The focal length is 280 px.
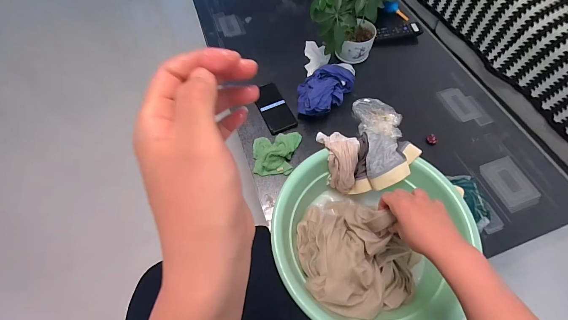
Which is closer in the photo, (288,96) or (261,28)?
(288,96)

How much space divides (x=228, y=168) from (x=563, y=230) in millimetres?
1607

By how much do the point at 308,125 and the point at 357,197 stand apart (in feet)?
0.770

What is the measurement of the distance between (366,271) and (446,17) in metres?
1.339

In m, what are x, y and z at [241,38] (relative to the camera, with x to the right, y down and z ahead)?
(-0.141, -0.404, 0.927)

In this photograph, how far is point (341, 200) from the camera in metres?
0.602

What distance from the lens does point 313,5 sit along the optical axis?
2.244ft

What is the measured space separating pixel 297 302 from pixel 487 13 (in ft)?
4.377

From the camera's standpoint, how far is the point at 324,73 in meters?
0.737

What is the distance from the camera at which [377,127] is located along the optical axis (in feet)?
2.362

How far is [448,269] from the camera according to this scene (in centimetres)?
31.6

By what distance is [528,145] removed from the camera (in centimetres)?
67.3

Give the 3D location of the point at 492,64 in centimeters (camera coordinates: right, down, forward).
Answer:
(85.6, -39.1, 114.9)

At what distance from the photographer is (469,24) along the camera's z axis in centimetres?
120.9

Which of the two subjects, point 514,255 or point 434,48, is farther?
point 514,255

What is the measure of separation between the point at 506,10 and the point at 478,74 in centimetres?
25.0

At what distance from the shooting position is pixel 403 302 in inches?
19.57

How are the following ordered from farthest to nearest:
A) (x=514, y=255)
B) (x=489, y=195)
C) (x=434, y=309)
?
(x=514, y=255) > (x=489, y=195) > (x=434, y=309)

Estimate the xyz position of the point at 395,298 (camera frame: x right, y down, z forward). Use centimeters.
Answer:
(20.0, 24.8, 50.0)

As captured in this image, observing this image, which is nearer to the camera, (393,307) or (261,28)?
(393,307)

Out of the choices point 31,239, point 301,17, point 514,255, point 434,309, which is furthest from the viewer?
point 31,239

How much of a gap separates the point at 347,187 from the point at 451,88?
1.526 feet

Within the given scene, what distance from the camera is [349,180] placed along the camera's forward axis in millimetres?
569
